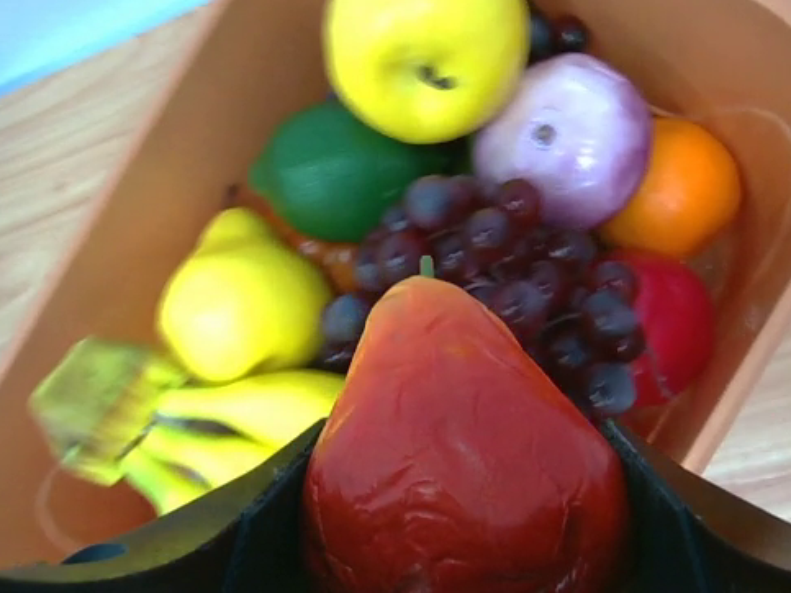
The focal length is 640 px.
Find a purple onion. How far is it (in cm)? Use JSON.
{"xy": [572, 133], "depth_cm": 26.0}
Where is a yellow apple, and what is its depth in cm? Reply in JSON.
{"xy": [426, 31], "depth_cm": 22.8}
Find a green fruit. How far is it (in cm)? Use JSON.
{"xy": [328, 174], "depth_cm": 28.0}
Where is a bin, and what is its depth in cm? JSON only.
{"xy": [721, 51], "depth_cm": 26.2}
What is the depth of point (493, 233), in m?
0.23
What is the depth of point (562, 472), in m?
0.10
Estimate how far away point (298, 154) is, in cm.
28.0
